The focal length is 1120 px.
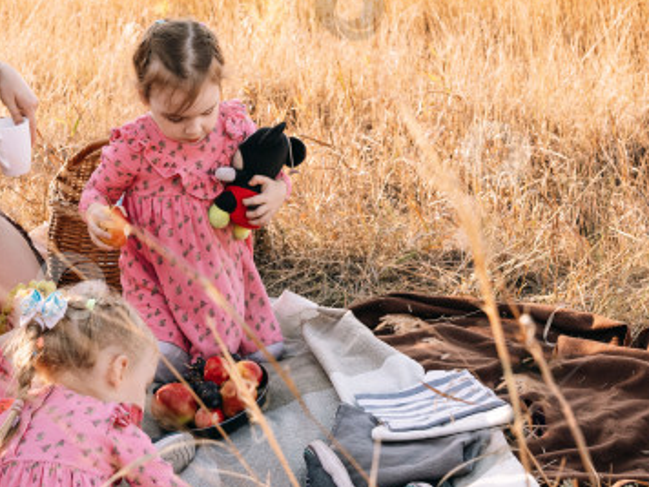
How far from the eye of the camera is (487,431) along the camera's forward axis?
3096 millimetres

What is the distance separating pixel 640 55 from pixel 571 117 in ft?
3.15

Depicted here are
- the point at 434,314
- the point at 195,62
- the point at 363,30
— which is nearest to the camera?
the point at 195,62

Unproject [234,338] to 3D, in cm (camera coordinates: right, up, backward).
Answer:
(-30, -31, -371)

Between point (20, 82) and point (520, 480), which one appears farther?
point (20, 82)

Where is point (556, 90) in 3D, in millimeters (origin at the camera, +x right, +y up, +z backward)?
(1038, 695, -5198)

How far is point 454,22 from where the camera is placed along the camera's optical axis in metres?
6.52

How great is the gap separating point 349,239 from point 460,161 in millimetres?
612

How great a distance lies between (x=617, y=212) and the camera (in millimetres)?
4510

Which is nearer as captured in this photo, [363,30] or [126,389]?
[126,389]

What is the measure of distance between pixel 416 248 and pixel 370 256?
0.18m

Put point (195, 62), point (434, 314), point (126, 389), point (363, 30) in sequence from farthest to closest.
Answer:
point (363, 30) > point (434, 314) > point (195, 62) > point (126, 389)

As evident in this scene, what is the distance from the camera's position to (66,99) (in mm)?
5548

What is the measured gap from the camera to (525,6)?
246 inches

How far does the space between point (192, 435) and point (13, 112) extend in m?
1.27

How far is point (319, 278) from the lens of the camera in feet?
14.6

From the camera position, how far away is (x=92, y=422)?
7.53ft

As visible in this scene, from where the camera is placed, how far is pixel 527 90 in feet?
17.1

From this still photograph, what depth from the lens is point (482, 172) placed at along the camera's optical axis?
186 inches

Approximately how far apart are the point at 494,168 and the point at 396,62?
3.13ft

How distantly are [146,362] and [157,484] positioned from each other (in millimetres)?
264

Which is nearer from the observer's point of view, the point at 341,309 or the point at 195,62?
the point at 195,62

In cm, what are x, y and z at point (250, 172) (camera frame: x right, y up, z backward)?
(-24, 23, -360)
